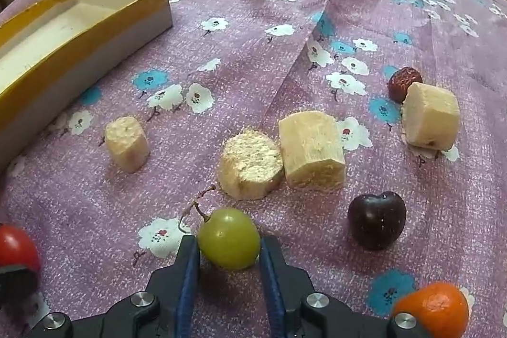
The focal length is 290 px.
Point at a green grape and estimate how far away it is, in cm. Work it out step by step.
Position in the image: (229, 238)
Opposite edges: (206, 221), (256, 258)
Size in pixels = sqrt((256 - 206)^2 + (258 - 221)^2) = 62 px
Actual size: about 2.5 cm
Distance = focal length * actual size / size in pixels = 290 * 2.5 / 62 = 11.7 cm
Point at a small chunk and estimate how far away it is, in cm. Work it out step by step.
Position in the image: (125, 141)
Opposite edges: (109, 152), (145, 137)
Size in pixels = sqrt((145 - 109)^2 + (152 - 137)^2) = 39 px
Actual size: about 2.1 cm
Distance = focal length * actual size / size in pixels = 290 * 2.1 / 39 = 15.6 cm
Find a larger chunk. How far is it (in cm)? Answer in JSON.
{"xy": [311, 146], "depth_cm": 12.6}
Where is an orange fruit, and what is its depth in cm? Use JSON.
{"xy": [438, 305], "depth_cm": 7.8}
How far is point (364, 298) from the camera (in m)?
0.11
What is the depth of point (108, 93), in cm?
19.1
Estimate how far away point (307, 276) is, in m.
0.09
